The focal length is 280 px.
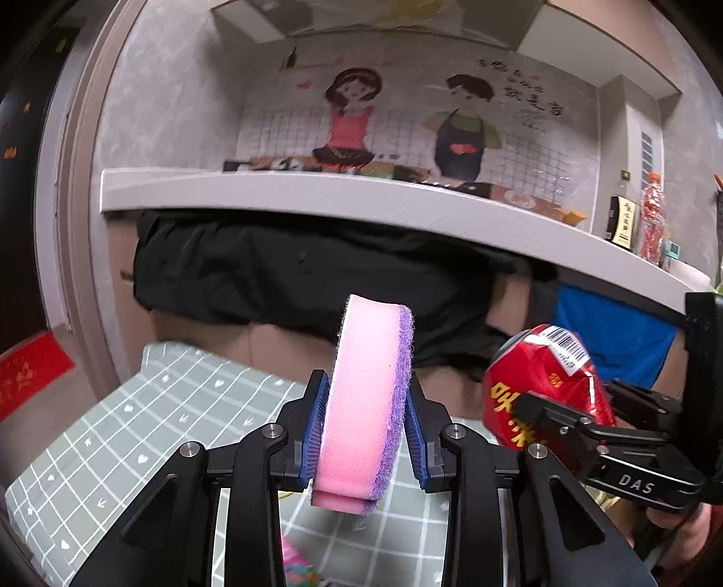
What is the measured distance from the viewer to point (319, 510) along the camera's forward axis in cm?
24.5

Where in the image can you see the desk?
[135,433]

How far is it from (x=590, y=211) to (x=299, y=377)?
1064mm

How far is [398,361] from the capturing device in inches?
4.15

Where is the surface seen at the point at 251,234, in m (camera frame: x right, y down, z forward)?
(-0.163, -0.104, 0.375)

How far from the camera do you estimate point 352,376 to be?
0.329 ft

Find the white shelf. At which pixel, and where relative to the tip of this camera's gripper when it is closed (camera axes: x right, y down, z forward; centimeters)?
(316,198), offset (-5.8, -16.9, 19.9)

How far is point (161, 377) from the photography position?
1.262 ft

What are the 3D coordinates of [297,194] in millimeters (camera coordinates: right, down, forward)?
(-85, -143, 332)

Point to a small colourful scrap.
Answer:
[296,564]

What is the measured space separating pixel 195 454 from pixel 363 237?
1.032 ft

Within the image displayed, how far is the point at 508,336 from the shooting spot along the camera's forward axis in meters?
0.333

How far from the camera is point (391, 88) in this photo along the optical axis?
729 millimetres

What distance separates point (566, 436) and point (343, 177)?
0.335 metres

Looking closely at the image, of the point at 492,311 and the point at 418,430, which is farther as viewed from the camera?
the point at 492,311

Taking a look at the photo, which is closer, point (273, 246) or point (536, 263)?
point (536, 263)

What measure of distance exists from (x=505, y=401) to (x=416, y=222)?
227 mm

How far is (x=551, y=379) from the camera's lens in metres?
0.138

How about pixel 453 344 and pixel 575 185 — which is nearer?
pixel 453 344

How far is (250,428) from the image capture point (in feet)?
1.118
